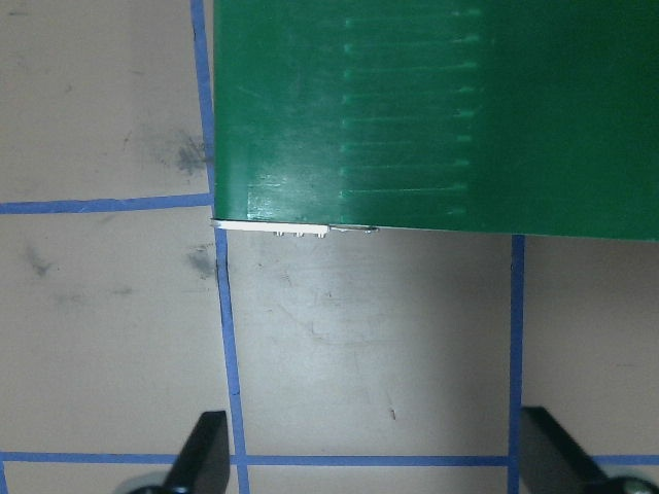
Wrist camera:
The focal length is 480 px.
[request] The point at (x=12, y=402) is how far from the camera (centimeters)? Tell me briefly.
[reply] The range from the camera to the point at (x=12, y=402) is 44.4 cm.
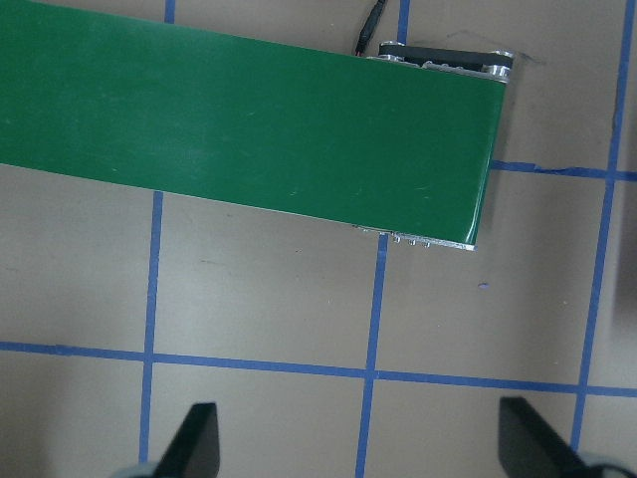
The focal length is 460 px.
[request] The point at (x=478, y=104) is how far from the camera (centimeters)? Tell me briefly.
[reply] The range from the camera to the point at (x=478, y=104) is 42.0 cm.
